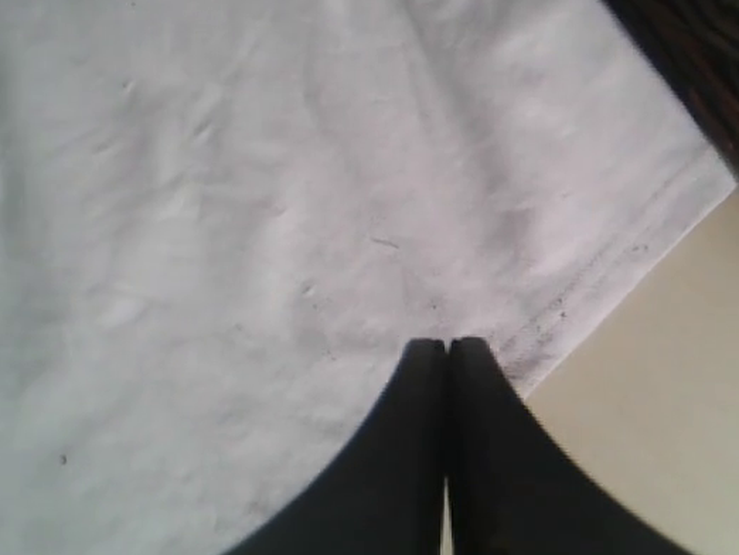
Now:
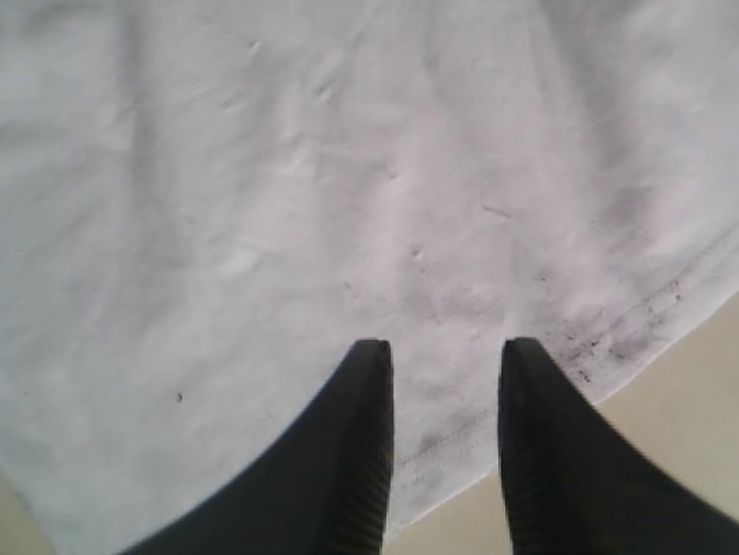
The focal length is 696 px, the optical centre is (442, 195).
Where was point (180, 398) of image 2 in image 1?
[64, 460]
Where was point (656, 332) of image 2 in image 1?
[545, 350]
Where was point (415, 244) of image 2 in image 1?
[305, 279]
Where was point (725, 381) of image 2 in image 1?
[611, 390]
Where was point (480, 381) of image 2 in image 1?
hidden
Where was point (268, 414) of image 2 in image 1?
[159, 466]
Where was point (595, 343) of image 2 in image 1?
hidden
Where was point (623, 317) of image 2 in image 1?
[514, 338]
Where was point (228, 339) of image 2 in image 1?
[113, 392]
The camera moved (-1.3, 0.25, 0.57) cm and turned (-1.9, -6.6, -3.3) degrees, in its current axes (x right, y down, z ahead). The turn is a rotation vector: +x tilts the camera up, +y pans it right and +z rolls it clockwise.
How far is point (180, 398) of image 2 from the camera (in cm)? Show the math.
Match in image 1: (64, 460)
Lens distortion: small
Without the rotation = (64, 460) rotated by (1.9, 6.6, 3.3) degrees = (153, 402)
Parallax in x = 153 - 180 = -27 px
Pixels from centre = 153 - 442 = -289 px
Depth = (focal length * move right - pixels from centre * move ahead) / parallax = (696 * (-1.3) - (-289) * 0.57) / (-27) = (-904.8 - (-164.73)) / (-27) = -740.07 / (-27) = 27.4 cm
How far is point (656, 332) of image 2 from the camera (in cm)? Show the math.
Match in image 1: (545, 350)
Lens distortion: small
Without the rotation = (545, 350) rotated by (1.9, 6.6, 3.3) degrees = (619, 337)
Parallax in x = 619 - 656 = -37 px
Pixels from centre = 619 - 442 = 177 px
Depth = (focal length * move right - pixels from centre * move ahead) / parallax = (696 * (-1.3) - 177 * 0.57) / (-37) = (-904.8 - 100.89) / (-37) = -1005.69 / (-37) = 27.2 cm
